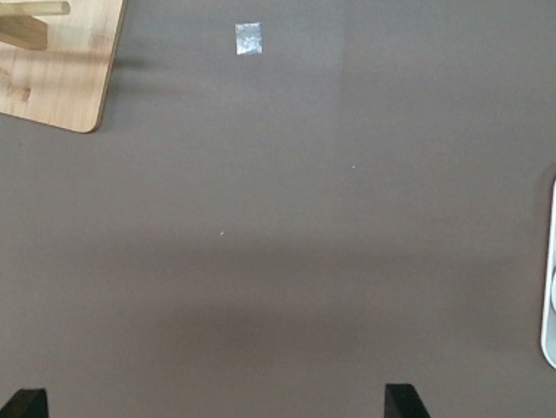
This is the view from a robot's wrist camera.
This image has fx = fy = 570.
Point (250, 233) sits 57.5 centimetres from the camera.
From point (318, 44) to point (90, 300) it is 34.6 centimetres.
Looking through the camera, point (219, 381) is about 59.6 centimetres away.
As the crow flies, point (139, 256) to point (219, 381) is 15.5 centimetres.
